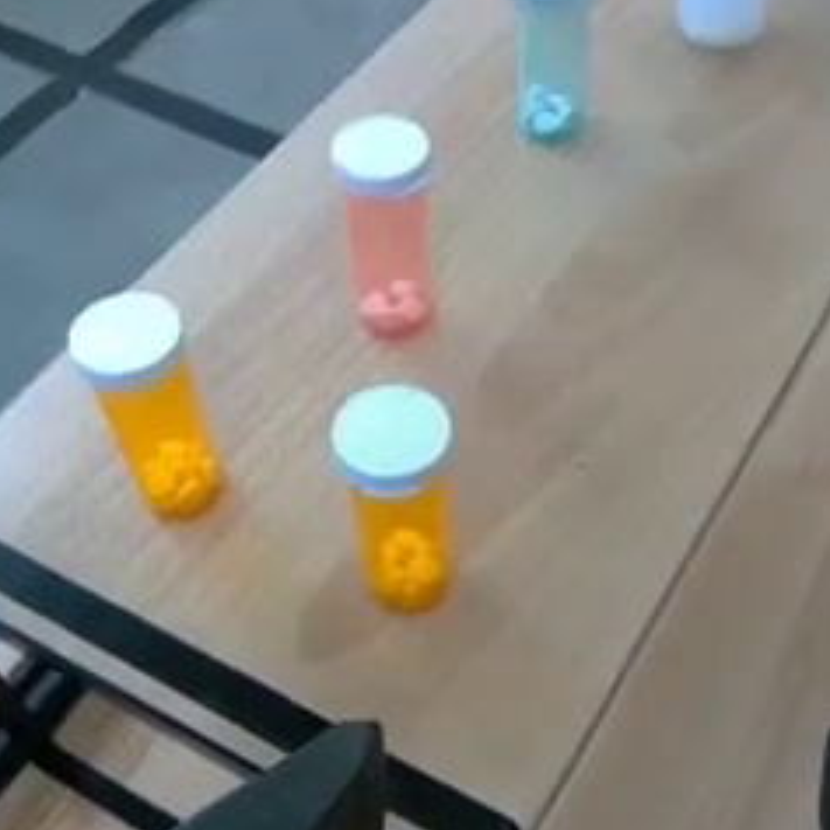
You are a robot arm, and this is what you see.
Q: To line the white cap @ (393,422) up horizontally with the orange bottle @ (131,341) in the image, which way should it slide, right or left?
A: left
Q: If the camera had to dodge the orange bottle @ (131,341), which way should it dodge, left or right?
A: right
